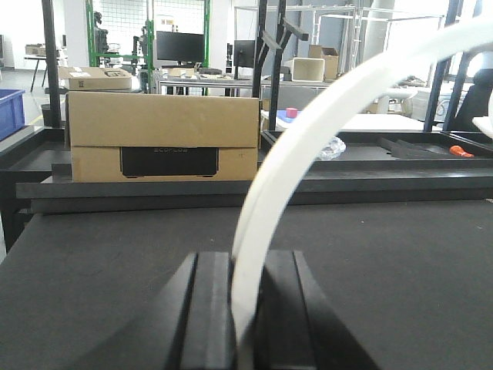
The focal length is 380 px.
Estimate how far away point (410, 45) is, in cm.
8.4
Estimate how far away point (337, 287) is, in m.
0.698
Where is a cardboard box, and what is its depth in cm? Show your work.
Position in the image: (127, 136)
Opposite edges: (71, 136), (257, 136)
Apparent span = 257 - 71 = 186 px
Real span ≈ 44.3 cm
Depth = focal length × real span / apparent span = 380 × 44.3 / 186 = 90.5 cm
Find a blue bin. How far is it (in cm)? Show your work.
Position in the image: (12, 119)
Opposite edges: (12, 89), (12, 132)
Apparent span = 132 - 89 = 43 px
Real span ≈ 18.3 cm
Depth = focal length × real span / apparent span = 380 × 18.3 / 43 = 161.7 cm
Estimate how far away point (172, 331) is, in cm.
7.3
